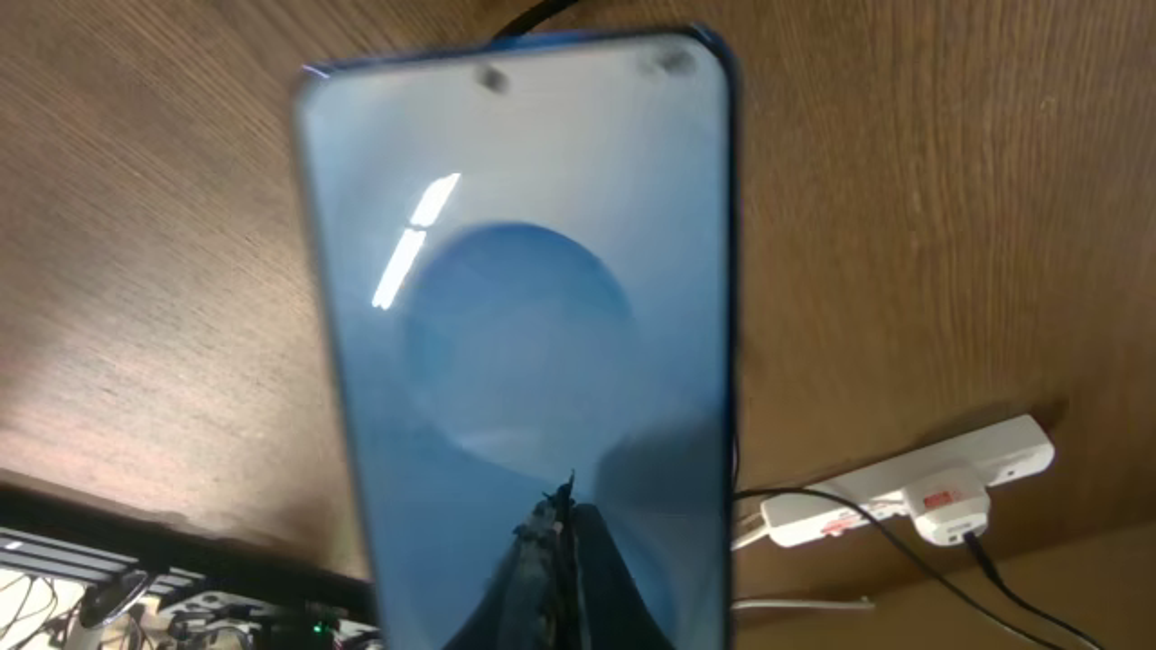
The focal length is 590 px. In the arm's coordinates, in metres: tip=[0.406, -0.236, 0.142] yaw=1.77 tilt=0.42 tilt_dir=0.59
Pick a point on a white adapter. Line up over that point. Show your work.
White adapter: pixel (925, 484)
Spot straight below the gripper: (560, 451)
Gap right in the image ≈ 0.274 m
Gap up in the image ≈ -0.291 m
Image right, in the arm's axes = (cos(yaw), sin(yaw)) = (cos(1.77), sin(1.77)) = (-0.198, 0.980)
Image up, in the arm's axes = (-sin(yaw), cos(yaw)) = (-0.980, -0.198)
Move = gap right × image right + gap up × image up = 0.274 × (-0.198, 0.980) + (-0.291) × (-0.980, -0.198) = (0.231, 0.326) m
New position = tip + move = (0.406, -0.236) + (0.231, 0.326) = (0.637, 0.090) m
Length of the move = √(0.231² + 0.326²) = 0.400 m
Lined up already (within 0.02 m)? 0.400 ≥ 0.02, so no
